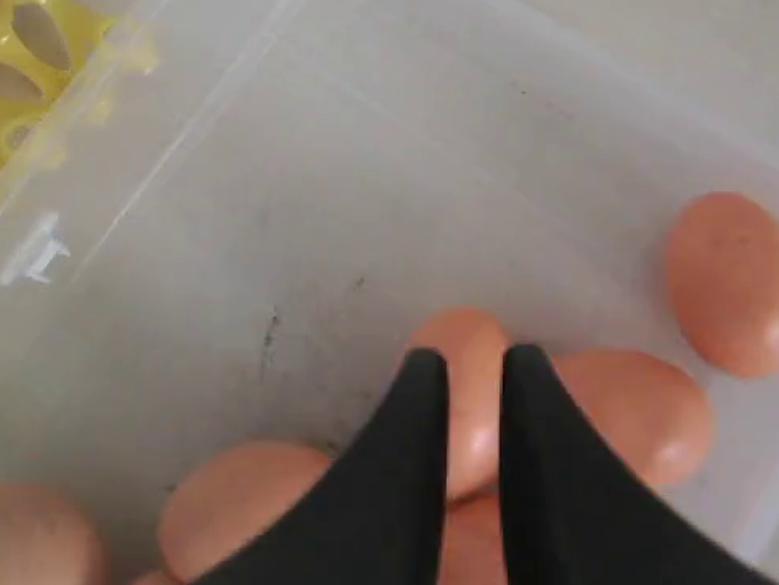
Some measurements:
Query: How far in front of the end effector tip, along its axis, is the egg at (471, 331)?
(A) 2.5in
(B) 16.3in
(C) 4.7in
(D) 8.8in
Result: (C)
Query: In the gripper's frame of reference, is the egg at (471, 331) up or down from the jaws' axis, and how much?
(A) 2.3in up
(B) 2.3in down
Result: (B)
